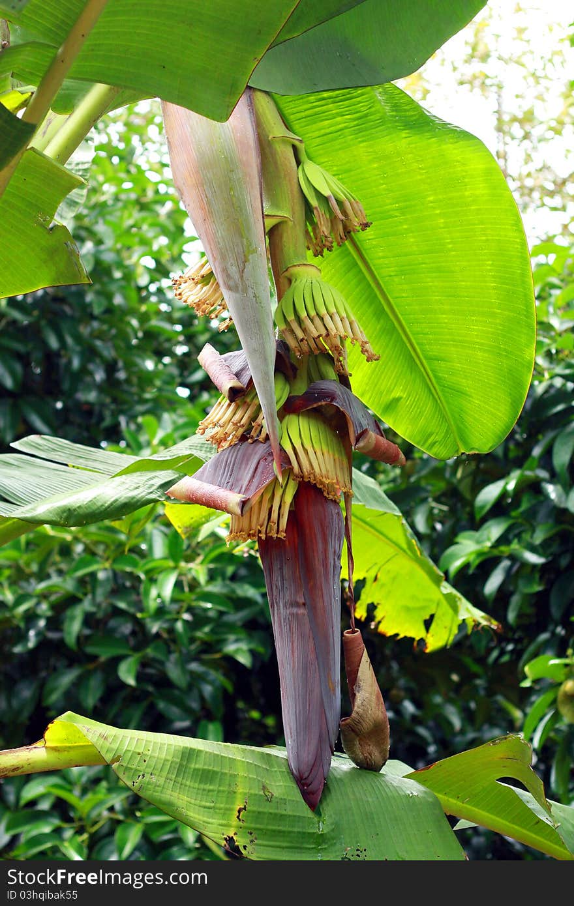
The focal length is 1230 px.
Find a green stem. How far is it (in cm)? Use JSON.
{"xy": [279, 189], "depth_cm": 153.3}
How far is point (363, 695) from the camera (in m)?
1.452
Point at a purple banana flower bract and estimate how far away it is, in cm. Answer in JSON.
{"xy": [230, 227], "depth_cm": 137.5}
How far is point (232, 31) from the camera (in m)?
1.339
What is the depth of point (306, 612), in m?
1.441
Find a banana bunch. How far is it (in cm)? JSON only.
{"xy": [318, 318], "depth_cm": 147.2}
